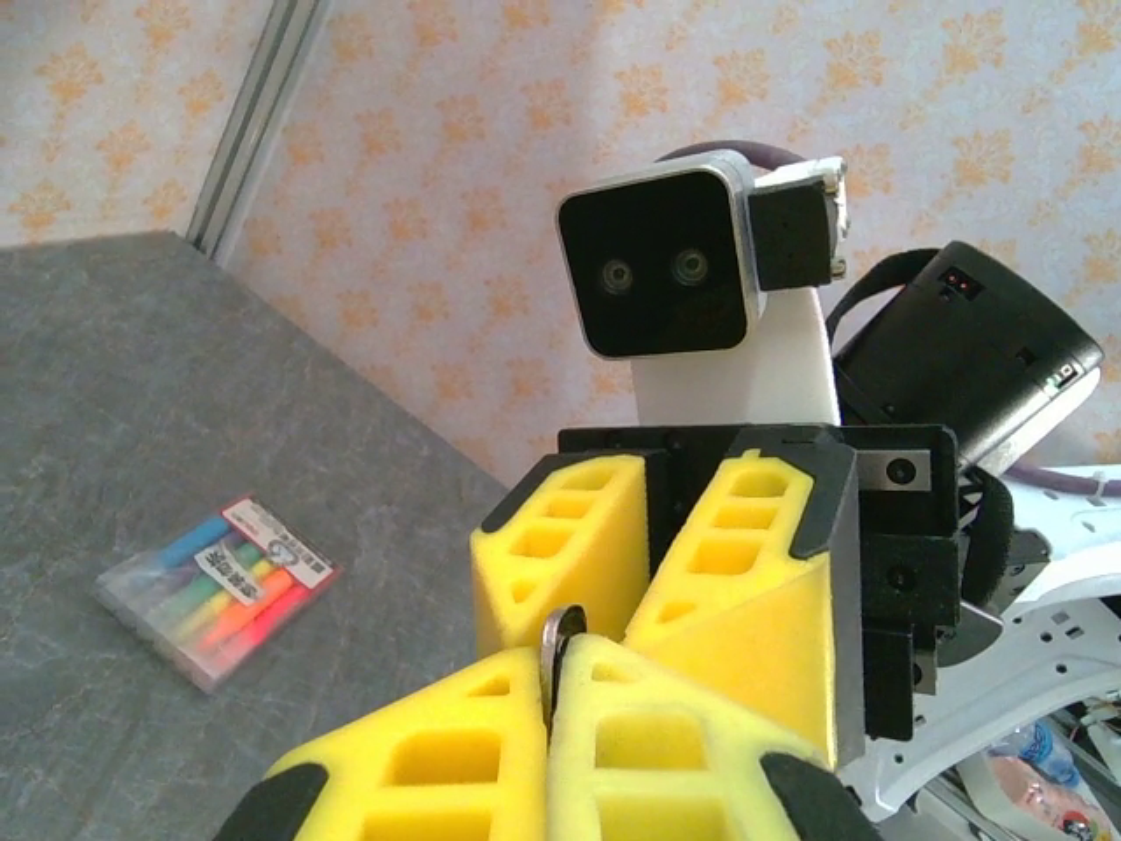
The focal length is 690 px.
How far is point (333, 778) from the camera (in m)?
0.06
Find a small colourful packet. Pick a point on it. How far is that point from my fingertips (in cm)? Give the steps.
Where the fingertips would meet: pixel (560, 677), depth ≈ 9.4 cm
Small colourful packet: pixel (207, 596), depth ≈ 43.9 cm
Ahead = object depth - fingertip depth = 43.9 - 9.4 = 34.5 cm
Right of the fingertips ≈ -22.2 cm
Down from the fingertips ≈ 7.7 cm
Total distance = √(ahead² + right² + down²) = √(34.5² + (-22.2)² + 7.7²) = 41.7 cm
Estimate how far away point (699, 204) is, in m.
0.15
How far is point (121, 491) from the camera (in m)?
0.48
